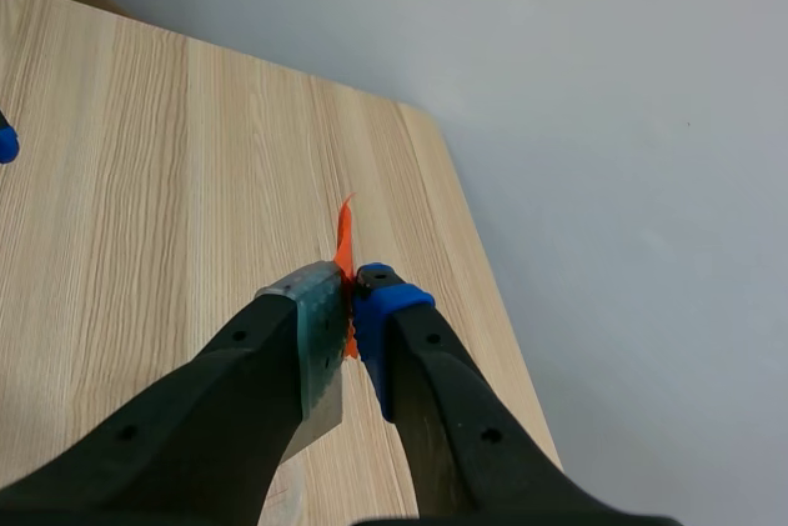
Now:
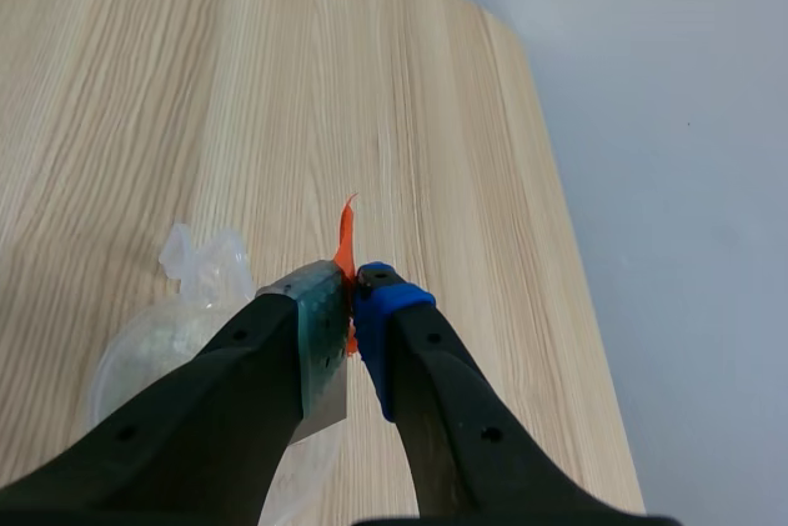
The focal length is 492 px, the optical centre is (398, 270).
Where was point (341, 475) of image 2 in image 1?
[322, 515]
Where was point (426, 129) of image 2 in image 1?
[358, 227]
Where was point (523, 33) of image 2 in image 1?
[435, 114]
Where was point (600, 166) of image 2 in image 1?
[522, 209]
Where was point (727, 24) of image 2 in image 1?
[590, 90]
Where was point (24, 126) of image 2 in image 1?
[63, 311]
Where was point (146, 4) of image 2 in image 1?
[129, 190]
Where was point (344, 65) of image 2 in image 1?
[284, 193]
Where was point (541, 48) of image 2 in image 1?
[452, 124]
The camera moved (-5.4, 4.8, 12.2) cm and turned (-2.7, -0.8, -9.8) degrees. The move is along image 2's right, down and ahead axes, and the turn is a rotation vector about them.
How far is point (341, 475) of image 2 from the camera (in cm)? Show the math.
Match in image 1: (322, 515)
Lens distortion: small
With the camera's turn undone = (322, 515) rotated by (2.7, 0.8, 9.8) degrees = (293, 471)
Shift in x = 293 - 341 = -48 px
Pixels from centre = 293 - 398 = -105 px
Depth = (focal length * move right - pixels from centre * move ahead) / shift = (492 * (-5.4) - (-105) * 12.2) / (-48) = (-2656.8 - (-1281)) / (-48) = -1375.8 / (-48) = 28.7 cm
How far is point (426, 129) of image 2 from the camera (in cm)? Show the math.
Match in image 1: (358, 227)
Lens distortion: small
With the camera's turn undone = (358, 227) rotated by (2.7, 0.8, 9.8) degrees = (375, 198)
Shift in y = 198 - 129 = 69 px
Pixels from centre = 198 - 270 = -72 px
Depth = (focal length * move down - pixels from centre * move ahead) / shift = (492 * 4.8 - (-72) * 12.2) / 69 = (2361.6 - (-878.4)) / 69 = 3240 / 69 = 47.0 cm
